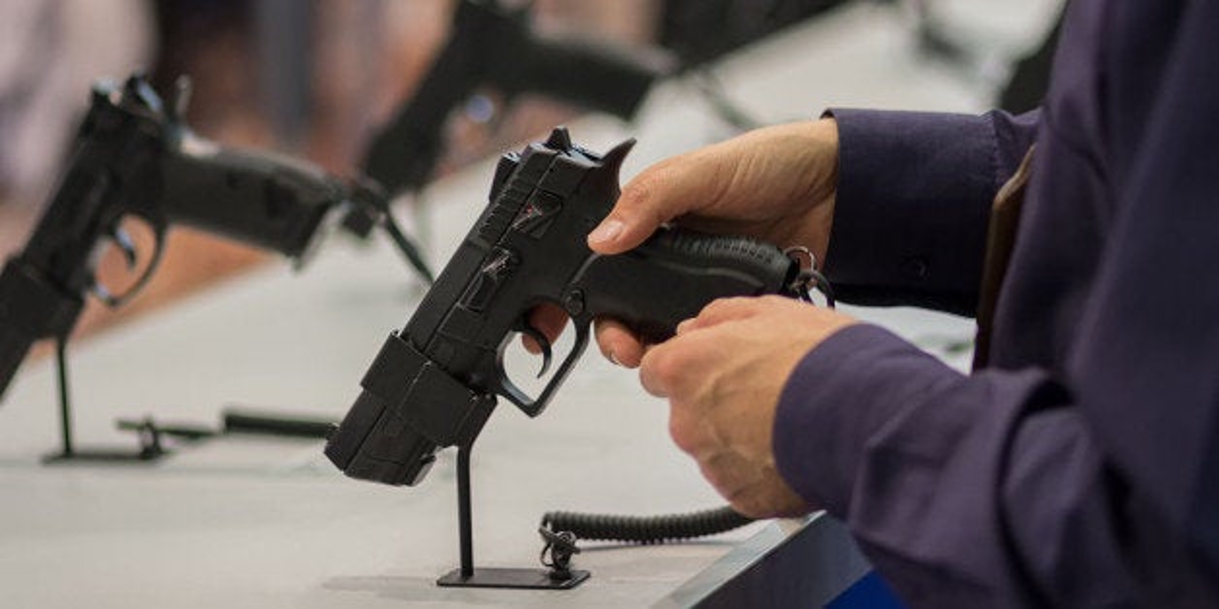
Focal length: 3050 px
Of the coiled black cable seen at (645,526) and the point at (210,175), which lies nearer to the camera?
a) the point at (210,175)
b) the coiled black cable seen at (645,526)
b
How far away does the point at (901,148) sit from the point where this was shot?
a) 1.4 m
b) 0.8 m
c) 0.3 m
d) 0.5 m
a
What's the distance to the point at (1047,353) from the camera position?
a) 1.7 m
b) 3.6 m
c) 2.5 m
d) 1.2 m
d
I want to know how far the point at (1047,353) is from the coiled black cable seen at (645,526). Use meters. Round it.
0.3 m
